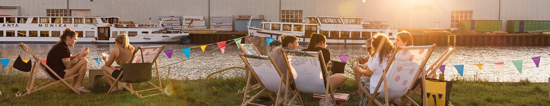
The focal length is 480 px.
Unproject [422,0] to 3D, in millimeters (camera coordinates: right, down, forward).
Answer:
(11724, -4213, 38094)

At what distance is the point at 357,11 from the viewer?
37969 mm

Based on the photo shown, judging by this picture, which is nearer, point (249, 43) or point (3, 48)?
point (249, 43)

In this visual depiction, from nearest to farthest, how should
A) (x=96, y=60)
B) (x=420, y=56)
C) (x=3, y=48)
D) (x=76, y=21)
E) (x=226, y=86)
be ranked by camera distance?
1. (x=420, y=56)
2. (x=226, y=86)
3. (x=96, y=60)
4. (x=3, y=48)
5. (x=76, y=21)

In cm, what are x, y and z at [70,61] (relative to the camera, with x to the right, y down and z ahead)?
(-275, 11, 642)

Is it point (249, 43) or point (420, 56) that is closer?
point (420, 56)

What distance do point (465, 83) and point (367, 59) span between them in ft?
8.04

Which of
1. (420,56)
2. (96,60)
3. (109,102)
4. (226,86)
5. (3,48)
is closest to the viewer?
(420,56)

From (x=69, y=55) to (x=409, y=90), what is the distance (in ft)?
14.7

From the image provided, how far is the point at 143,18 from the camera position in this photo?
3891 centimetres

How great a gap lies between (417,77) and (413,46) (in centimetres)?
39

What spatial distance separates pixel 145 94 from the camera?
6.51 meters

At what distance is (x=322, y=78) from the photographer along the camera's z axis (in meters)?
4.90

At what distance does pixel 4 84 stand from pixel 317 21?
27186 millimetres

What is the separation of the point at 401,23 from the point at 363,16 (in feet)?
10.3

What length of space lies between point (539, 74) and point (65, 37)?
12.0m

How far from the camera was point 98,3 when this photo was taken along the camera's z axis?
127 feet

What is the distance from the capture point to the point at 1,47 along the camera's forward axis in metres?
30.6

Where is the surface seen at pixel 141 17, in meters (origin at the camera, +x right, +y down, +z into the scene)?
(-10.90, -2.93, 38.97)

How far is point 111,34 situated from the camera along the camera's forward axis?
35188 mm

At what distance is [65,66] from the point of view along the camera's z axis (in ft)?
21.1

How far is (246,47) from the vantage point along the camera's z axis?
690 cm

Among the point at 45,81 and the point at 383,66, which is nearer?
the point at 383,66
